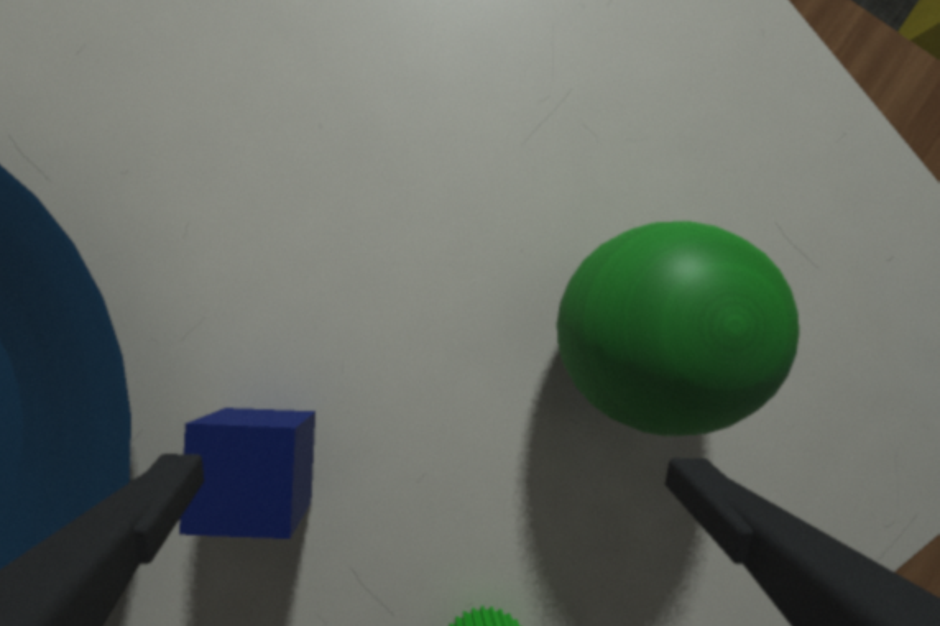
Does the extended centerline of the gripper come within 4 cm of the ball? Yes or no?
no
How far does the TCP still need to travel forward to reach the level of the cube? (Unit: centimeters) Just the number.
3.9
Can you tell me the distance from the gripper's fingers to point (124, 327)? (Unit: centimeters) Just the number.
14.2
Do we move right or left to line up with the cube?
left
Looking at this frame, should the TCP go left to align with point (120, 140)? Yes or no?
yes
In the wrist camera's image, what's the vertical gap between the cube and the gripper's pointing direction? (Unit: centimeters) Just the number. Count up as positive.
-2.4
How far are you from point (589, 160)? Measure from the fingertips. (Unit: centimeters) Just the number.
14.0
